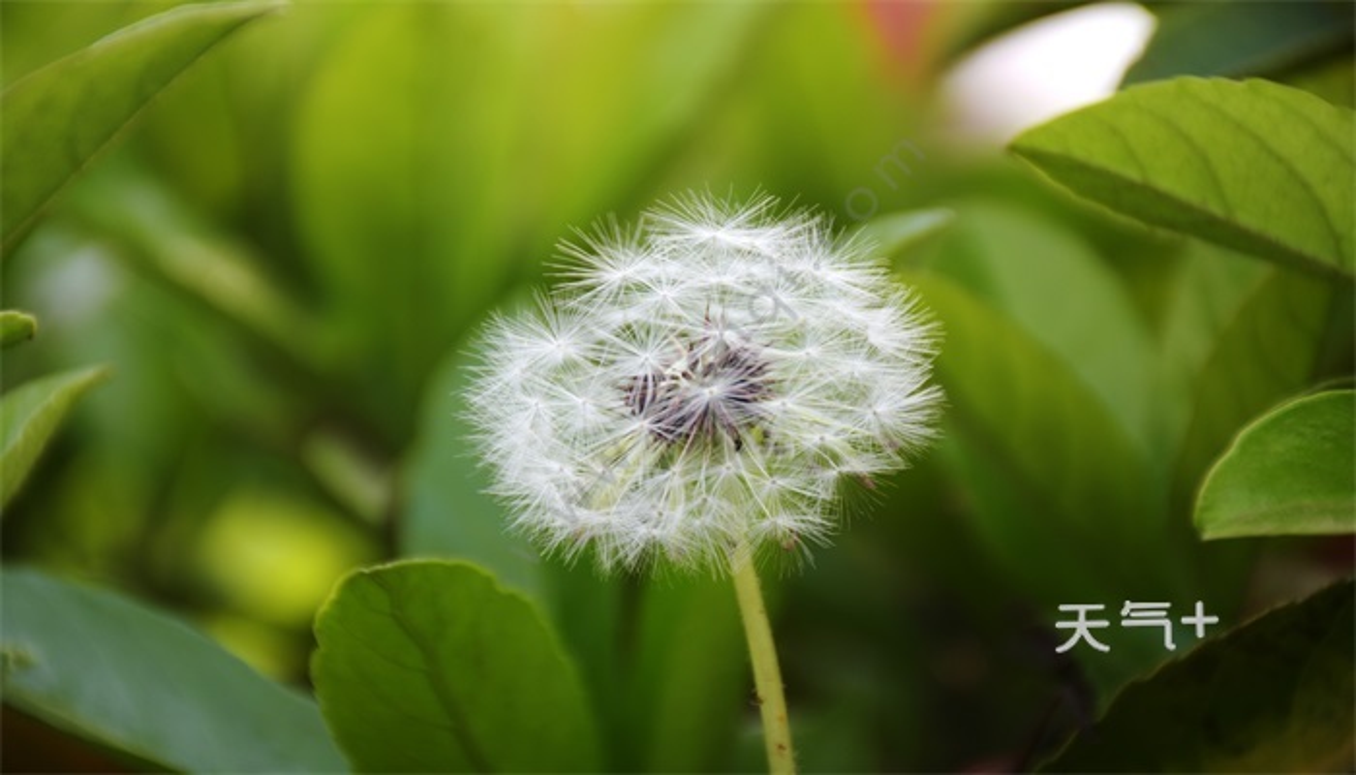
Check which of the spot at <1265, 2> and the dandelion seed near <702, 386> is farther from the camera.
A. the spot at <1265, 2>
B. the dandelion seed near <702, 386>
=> A.
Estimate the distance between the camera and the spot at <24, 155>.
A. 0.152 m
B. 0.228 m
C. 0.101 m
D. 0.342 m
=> B.
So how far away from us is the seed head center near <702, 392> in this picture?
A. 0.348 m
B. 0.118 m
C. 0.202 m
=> C.
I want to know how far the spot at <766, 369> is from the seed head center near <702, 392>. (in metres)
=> 0.007 m
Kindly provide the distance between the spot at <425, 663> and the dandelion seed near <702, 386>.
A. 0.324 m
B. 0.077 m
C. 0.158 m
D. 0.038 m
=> D.
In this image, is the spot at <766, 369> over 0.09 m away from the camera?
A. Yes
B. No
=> A.
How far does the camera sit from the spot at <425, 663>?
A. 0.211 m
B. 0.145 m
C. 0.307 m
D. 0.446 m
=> A.
